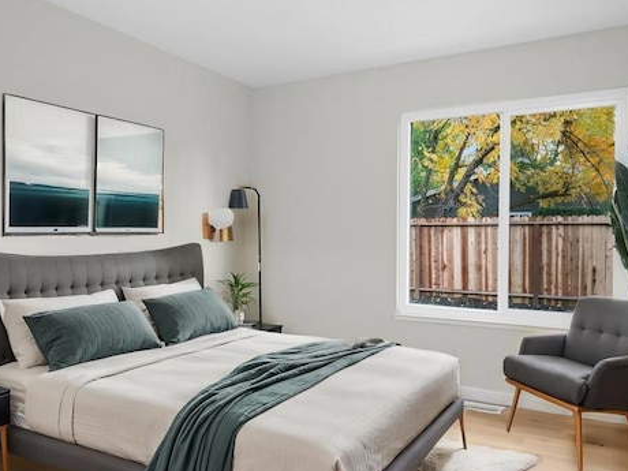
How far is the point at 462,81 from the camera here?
4.66 m

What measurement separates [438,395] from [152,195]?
8.67 ft

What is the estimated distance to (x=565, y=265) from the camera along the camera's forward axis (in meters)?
4.52

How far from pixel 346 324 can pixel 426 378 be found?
2.17 meters

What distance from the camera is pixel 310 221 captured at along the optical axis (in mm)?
5286

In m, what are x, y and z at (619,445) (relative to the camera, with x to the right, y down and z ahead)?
(1.95, 1.35, 3.66)

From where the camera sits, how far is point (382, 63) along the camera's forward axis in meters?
4.86

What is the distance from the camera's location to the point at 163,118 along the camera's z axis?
14.8 feet

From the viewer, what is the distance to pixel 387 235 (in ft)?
16.2

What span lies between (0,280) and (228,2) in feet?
7.26

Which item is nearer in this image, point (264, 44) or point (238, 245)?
point (264, 44)

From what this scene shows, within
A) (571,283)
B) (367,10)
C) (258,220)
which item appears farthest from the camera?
(258,220)

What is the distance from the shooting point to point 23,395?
285 centimetres

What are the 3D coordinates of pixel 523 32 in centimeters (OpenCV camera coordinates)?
(152, -148, 419)

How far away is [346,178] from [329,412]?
304 cm

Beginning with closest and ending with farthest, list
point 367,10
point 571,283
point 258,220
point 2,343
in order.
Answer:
point 2,343 < point 367,10 < point 571,283 < point 258,220

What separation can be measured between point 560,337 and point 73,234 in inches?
136

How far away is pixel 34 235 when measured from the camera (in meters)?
3.50

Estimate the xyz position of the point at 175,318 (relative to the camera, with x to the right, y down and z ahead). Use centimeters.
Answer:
(-94, 56, 373)

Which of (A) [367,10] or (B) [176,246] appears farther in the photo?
(B) [176,246]

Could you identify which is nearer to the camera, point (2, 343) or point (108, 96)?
point (2, 343)

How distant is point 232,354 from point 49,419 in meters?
1.08

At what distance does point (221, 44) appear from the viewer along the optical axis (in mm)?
4367
